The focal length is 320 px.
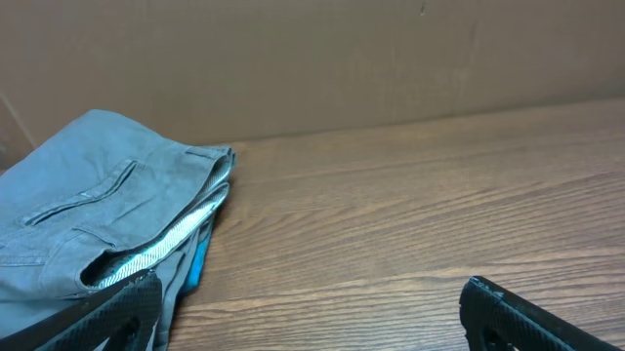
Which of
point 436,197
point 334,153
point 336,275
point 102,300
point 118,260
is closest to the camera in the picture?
point 102,300

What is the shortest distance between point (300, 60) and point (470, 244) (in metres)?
0.388

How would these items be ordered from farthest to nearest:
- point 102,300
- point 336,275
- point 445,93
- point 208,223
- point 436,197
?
point 445,93, point 436,197, point 208,223, point 336,275, point 102,300

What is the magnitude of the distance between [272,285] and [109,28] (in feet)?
1.529

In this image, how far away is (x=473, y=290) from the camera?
0.089 metres

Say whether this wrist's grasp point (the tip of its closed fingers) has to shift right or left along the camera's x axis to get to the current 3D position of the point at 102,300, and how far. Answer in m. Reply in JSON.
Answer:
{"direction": "left", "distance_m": 0.047}

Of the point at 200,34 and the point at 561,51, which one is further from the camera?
the point at 561,51

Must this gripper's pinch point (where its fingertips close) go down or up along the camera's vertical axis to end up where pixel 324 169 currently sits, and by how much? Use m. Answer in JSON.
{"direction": "up", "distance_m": 0.045}

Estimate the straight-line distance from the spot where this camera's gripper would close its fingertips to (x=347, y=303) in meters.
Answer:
0.209

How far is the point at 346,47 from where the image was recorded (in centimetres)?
53.7

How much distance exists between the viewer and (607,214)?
360 mm

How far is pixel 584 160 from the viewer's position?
462 millimetres

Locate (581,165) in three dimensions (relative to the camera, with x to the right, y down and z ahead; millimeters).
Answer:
(385, -16, 450)

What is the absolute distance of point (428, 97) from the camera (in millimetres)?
610

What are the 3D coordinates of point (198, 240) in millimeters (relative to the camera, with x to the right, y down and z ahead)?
(-123, 69, 340)

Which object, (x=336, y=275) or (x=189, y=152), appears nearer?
(x=336, y=275)

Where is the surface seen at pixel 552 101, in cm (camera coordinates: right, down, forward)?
(49.7, -15.5, 65.3)

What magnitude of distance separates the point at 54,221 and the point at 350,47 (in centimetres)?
47.2

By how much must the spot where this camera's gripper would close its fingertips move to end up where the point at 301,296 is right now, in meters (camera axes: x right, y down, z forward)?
(-0.010, 0.079, 0.200)

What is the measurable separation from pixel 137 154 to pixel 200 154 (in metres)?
0.081

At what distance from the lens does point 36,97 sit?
20.91 inches

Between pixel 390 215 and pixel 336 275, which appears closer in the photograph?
pixel 336 275

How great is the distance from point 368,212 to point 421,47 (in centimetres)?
33.5

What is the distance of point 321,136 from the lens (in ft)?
1.994

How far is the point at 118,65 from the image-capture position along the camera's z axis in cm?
51.6

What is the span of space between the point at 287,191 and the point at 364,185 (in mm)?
110

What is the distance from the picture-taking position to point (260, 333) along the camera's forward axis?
26.6cm
